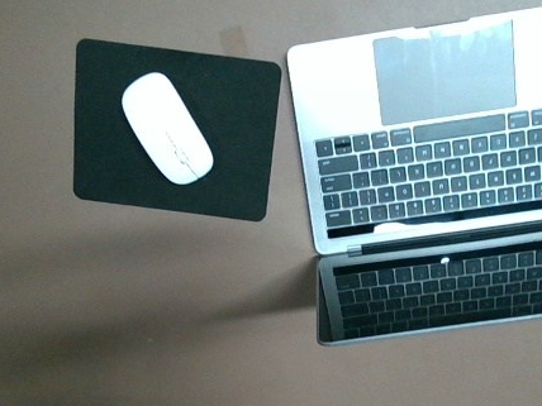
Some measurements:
The distance from the camera to the spot at (142, 197) is 53.1 cm.
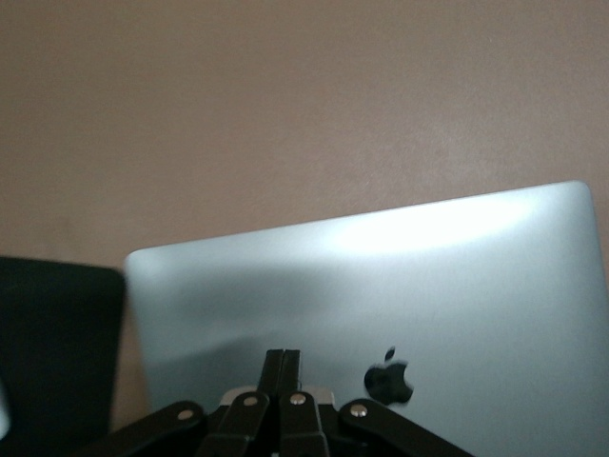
The distance from the camera to the spot at (105, 148) is 24.3 cm.
